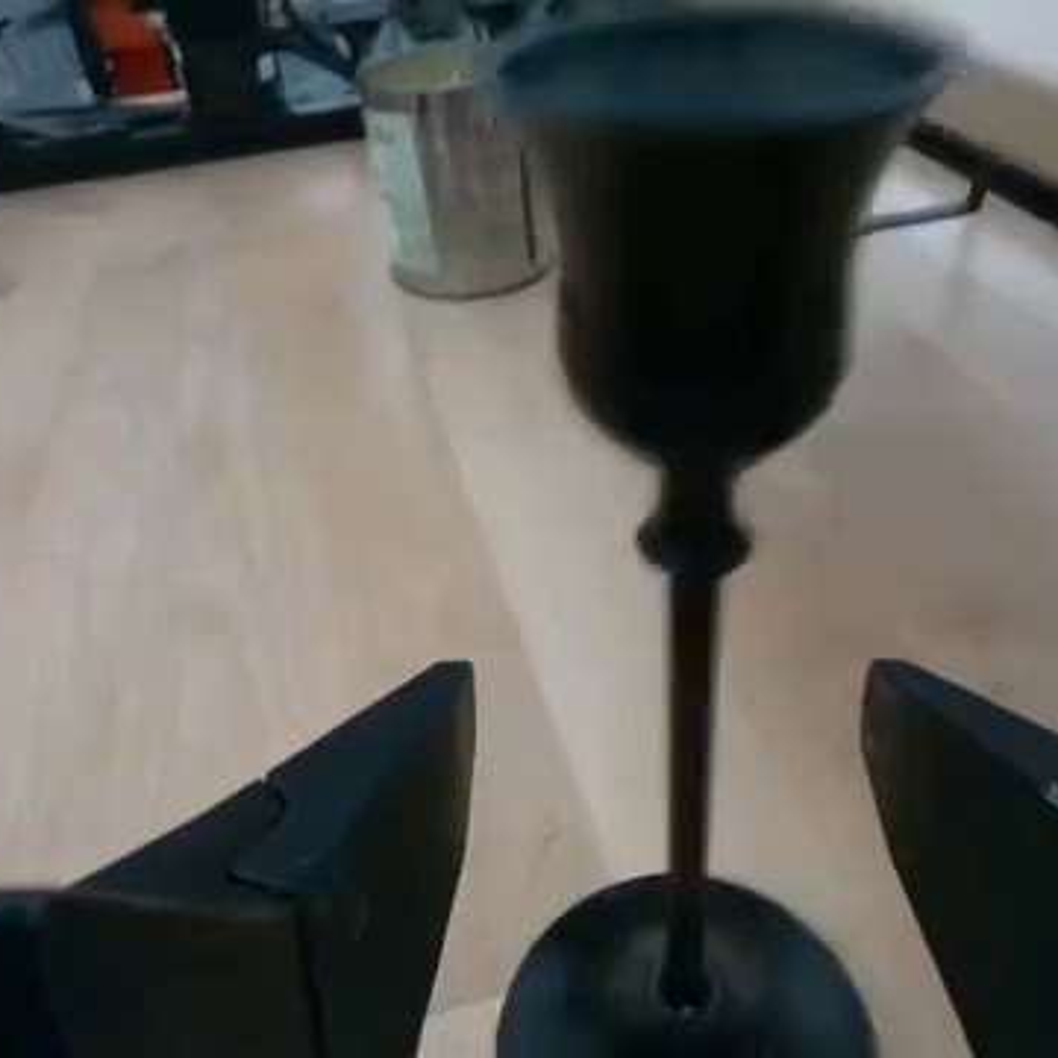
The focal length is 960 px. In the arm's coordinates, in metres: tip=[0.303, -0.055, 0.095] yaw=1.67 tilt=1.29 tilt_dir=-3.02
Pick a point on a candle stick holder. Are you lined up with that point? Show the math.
Candle stick holder: at (695, 268)
Going straight down, the gripper lands at: (661, 699)
Offset right in the picture: about 0.003 m
Offset up in the picture: about -0.016 m (measured in the arm's xy plane; from this camera angle, the point appears above the landing spot)
Picture right, in the arm's axes = (cos(yaw), sin(yaw)) = (cos(1.67), sin(1.67)) = (-0.099, 0.995)
Picture up, in the arm's axes = (-sin(yaw), cos(yaw)) = (-0.995, -0.099)
Move = offset right * picture right + offset up * picture up = 0.003 * (-0.099, 0.995) + (-0.016) * (-0.995, -0.099) = (0.016, 0.005) m
Target = tip + move = (0.303, -0.055) + (0.016, 0.005) = (0.319, -0.050) m
Length of the move = sqrt(0.016^2 + 0.005^2) = 0.017 m
Lined up (within 0.02 m)? 0.017 < 0.02, so yes
